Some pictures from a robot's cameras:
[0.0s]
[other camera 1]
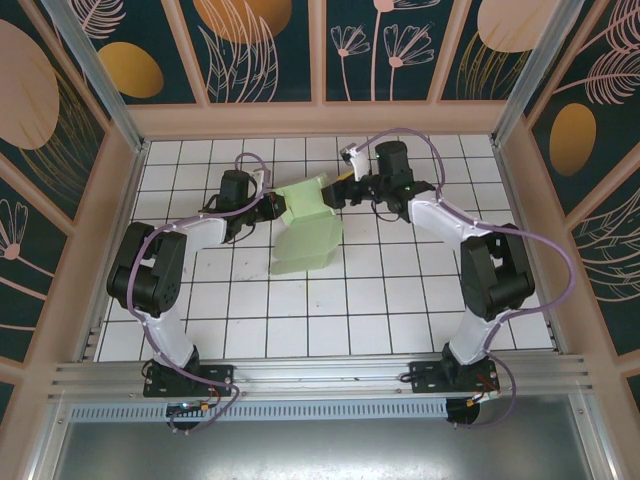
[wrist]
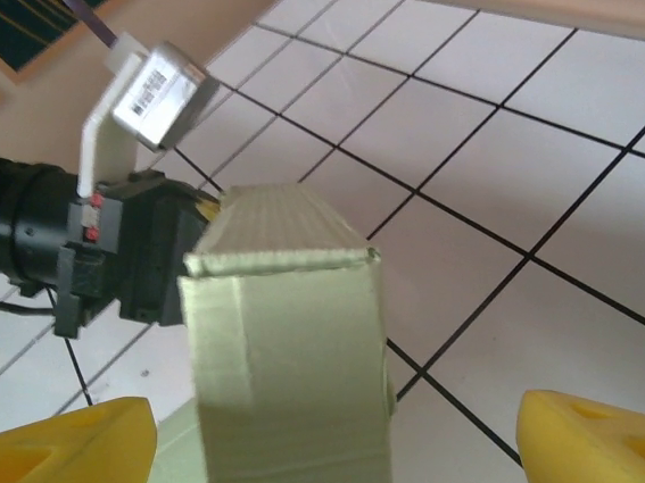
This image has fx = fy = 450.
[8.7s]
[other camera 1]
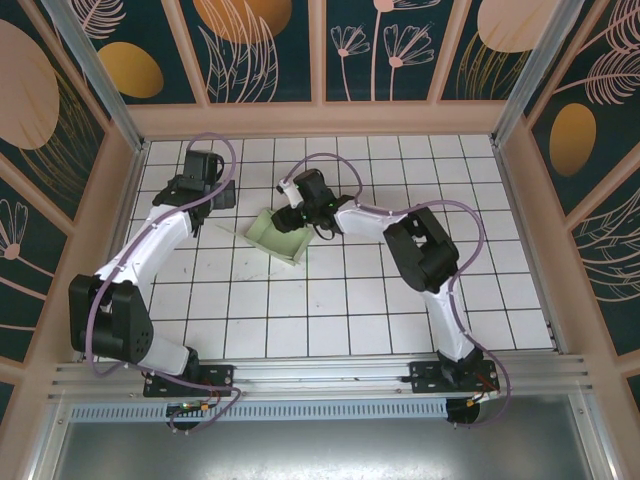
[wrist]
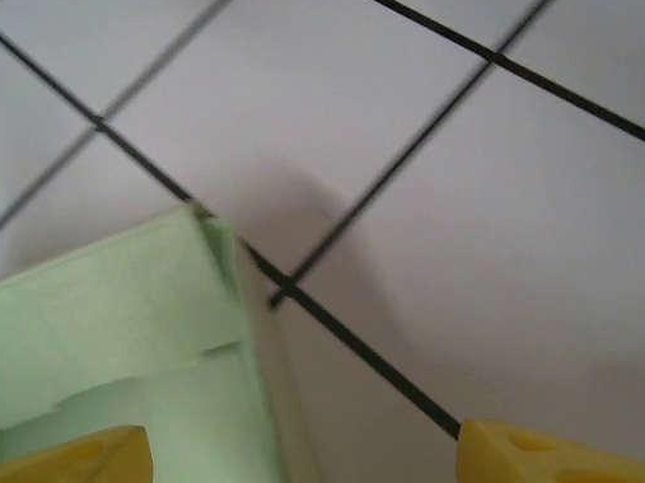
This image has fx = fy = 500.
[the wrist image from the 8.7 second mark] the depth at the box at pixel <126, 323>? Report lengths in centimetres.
12.8 cm
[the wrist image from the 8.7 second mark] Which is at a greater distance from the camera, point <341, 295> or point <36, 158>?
Point <36, 158>
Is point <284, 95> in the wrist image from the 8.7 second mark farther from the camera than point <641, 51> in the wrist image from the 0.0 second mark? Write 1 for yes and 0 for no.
0
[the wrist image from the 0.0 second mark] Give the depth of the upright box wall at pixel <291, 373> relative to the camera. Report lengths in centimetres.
9.0 cm
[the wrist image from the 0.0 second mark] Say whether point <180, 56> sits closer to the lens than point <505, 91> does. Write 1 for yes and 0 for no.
1
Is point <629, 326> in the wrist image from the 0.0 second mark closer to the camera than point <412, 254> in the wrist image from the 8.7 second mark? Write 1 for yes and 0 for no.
0
